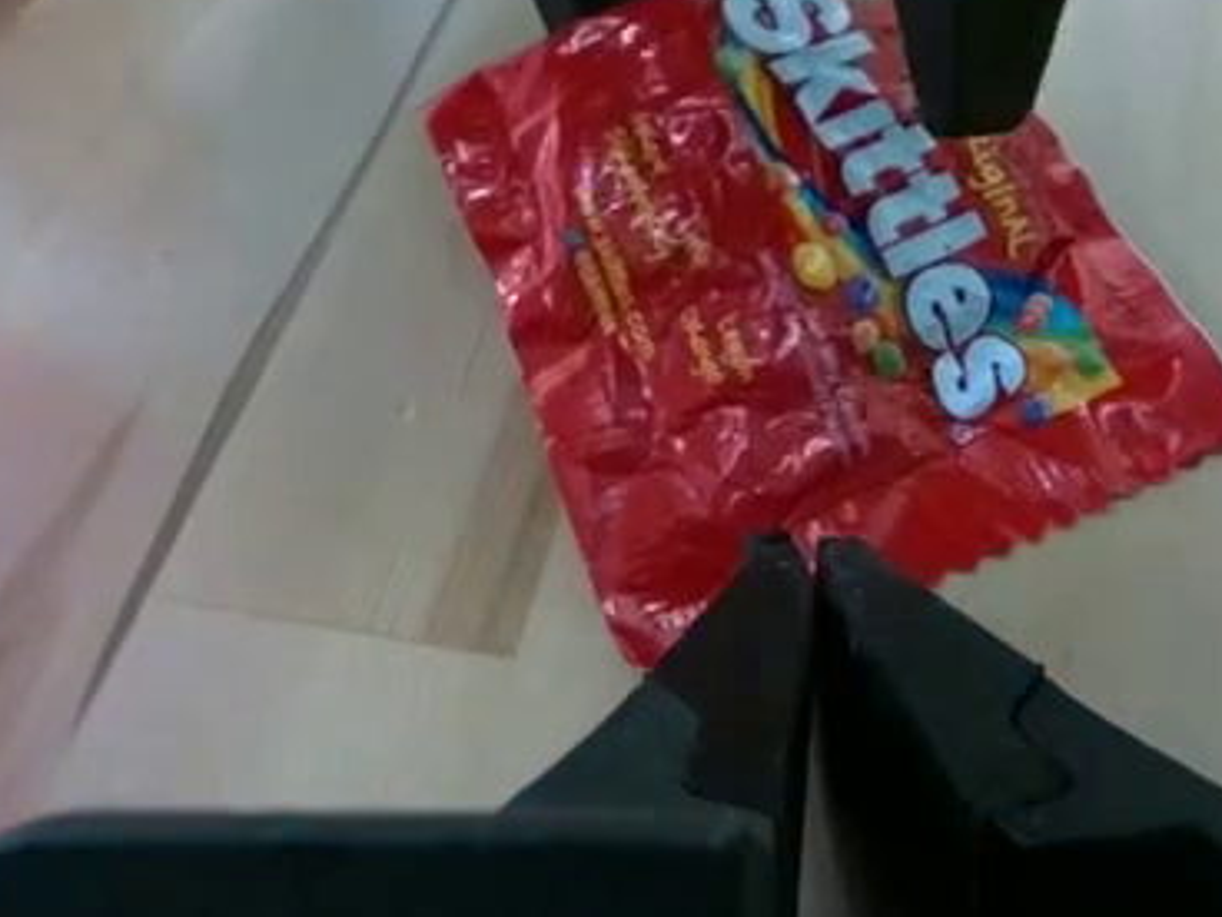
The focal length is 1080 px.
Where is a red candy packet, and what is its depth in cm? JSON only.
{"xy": [851, 333], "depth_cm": 11.3}
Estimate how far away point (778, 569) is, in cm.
9.7
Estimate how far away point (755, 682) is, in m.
0.074
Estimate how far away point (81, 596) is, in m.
0.115
